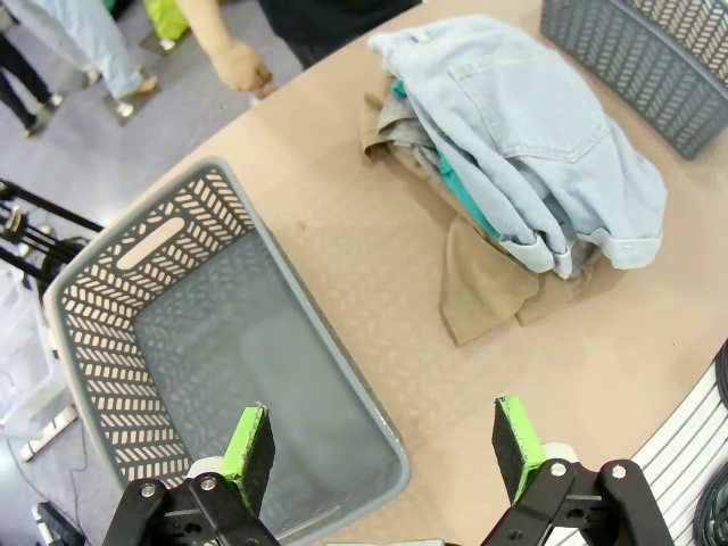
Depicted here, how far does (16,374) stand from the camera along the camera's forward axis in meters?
1.417

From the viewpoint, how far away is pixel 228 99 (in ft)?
5.399

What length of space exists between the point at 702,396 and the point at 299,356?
431 mm

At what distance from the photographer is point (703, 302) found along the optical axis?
1.130 feet

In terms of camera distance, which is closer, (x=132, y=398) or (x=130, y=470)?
(x=130, y=470)

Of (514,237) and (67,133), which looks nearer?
(514,237)

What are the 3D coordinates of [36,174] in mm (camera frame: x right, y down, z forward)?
(-1876, -582, 1785)

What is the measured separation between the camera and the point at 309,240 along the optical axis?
43.2 centimetres

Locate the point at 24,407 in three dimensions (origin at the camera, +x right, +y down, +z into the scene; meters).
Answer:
(-1.457, 0.564, 1.272)

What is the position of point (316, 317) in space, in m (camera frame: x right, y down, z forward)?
(-0.032, 0.028, 0.274)

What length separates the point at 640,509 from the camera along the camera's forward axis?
2.57 inches

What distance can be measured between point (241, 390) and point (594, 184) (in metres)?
0.374

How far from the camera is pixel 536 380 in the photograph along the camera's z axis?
35.8 centimetres

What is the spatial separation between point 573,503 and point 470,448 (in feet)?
0.973

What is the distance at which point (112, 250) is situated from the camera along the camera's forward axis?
338mm

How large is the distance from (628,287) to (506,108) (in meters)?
0.222

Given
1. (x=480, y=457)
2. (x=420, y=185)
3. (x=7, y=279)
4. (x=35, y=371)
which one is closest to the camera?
(x=480, y=457)

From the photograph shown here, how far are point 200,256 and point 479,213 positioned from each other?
0.952ft

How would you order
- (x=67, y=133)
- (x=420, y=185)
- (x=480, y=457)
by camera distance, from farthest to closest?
(x=67, y=133), (x=420, y=185), (x=480, y=457)

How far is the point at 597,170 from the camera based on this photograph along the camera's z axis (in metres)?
0.288

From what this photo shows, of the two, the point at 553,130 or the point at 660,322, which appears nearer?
the point at 553,130

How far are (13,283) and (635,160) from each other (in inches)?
91.83

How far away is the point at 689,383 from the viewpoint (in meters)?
0.326
